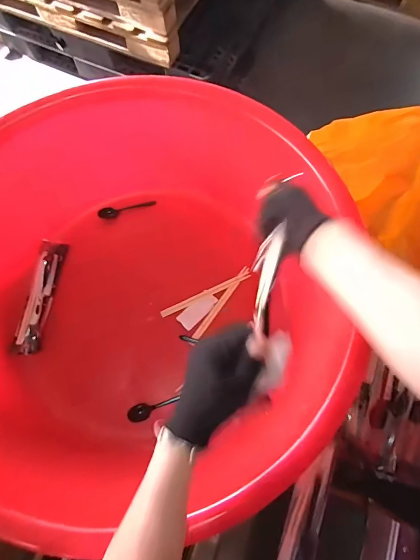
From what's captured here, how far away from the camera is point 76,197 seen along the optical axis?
29.17 inches

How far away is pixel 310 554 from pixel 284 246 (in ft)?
1.461

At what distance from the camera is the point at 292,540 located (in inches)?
19.90

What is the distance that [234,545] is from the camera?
0.519 m

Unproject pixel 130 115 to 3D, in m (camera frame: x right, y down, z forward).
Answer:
(-0.169, -0.350, 0.739)

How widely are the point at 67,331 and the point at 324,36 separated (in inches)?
95.57

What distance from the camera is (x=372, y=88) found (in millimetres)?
2195

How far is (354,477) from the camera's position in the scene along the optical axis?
2.131ft

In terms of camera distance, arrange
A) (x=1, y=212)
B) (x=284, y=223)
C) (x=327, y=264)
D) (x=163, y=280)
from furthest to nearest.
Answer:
(x=163, y=280) → (x=1, y=212) → (x=284, y=223) → (x=327, y=264)

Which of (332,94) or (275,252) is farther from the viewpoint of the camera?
(332,94)

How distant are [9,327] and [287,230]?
1.732 feet

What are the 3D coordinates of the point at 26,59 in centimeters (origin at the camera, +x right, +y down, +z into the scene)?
(-106.2, -128.2, 201.4)

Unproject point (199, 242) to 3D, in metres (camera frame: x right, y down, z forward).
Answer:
(-0.026, -0.090, 0.840)

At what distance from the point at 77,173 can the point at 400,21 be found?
2.158m

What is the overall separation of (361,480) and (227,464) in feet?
1.103

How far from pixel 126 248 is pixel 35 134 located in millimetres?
280

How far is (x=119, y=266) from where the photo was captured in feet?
2.547

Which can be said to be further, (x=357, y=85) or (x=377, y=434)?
(x=357, y=85)

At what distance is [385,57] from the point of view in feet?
6.739

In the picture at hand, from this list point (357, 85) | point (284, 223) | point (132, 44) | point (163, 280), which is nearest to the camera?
point (284, 223)

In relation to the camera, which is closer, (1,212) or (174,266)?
(1,212)

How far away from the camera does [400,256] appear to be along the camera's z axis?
806mm

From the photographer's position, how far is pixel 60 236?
732mm
